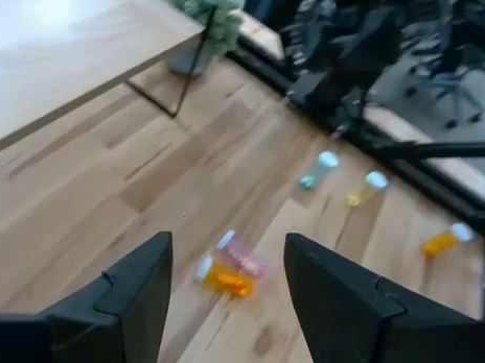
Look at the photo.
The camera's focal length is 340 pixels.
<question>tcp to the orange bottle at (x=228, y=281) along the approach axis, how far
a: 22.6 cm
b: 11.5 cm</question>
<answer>a</answer>
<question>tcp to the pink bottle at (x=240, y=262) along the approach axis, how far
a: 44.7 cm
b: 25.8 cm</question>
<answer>b</answer>
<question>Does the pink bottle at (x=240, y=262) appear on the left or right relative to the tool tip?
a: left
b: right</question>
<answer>b</answer>
